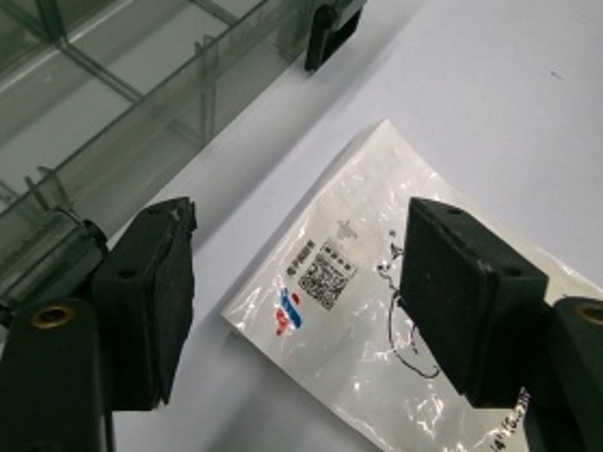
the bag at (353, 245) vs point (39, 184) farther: The bag at (353, 245)
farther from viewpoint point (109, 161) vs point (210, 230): Point (210, 230)
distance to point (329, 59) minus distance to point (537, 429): 99 mm
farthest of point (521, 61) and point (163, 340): Point (521, 61)
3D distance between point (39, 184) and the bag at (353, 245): 80 mm
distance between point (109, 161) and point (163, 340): 46 mm
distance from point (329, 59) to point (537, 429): 137 mm
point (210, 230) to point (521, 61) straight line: 141 mm
